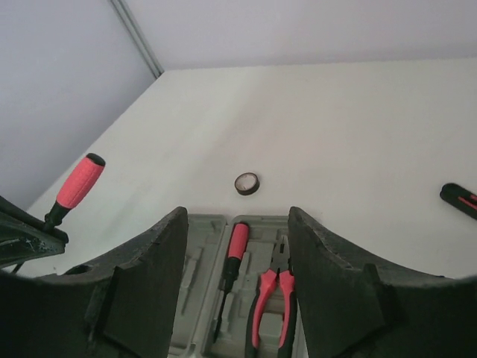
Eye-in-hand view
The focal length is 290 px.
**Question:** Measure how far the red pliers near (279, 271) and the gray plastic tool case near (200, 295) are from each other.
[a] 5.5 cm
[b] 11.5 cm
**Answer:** [b]

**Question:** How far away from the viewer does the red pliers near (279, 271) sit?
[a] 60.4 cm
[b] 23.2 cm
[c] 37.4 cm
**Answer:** [c]

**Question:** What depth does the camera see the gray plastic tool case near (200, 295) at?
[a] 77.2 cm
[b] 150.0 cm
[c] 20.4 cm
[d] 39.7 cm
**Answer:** [d]

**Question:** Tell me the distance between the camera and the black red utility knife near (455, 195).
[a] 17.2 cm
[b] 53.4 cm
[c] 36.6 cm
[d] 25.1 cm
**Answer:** [c]

